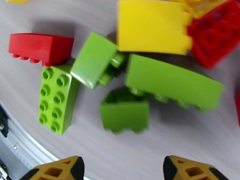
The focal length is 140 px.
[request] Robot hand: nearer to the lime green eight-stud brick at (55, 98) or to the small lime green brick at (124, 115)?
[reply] The small lime green brick.
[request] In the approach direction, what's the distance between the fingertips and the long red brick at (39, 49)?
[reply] 2.7 centimeters.
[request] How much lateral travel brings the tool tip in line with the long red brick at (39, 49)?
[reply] 6.5 centimeters to the left.
